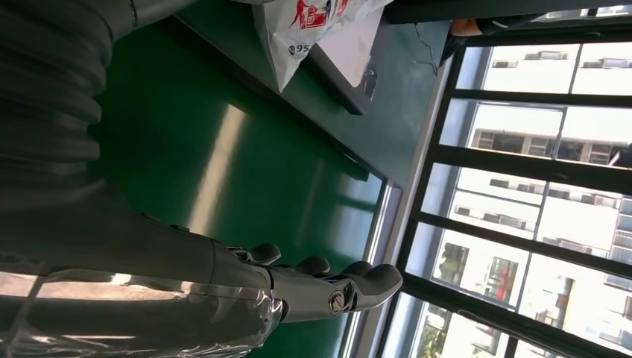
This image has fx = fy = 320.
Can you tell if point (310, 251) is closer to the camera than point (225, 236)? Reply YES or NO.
NO
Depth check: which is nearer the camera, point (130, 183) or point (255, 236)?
point (130, 183)
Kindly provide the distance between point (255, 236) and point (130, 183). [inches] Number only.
7.3
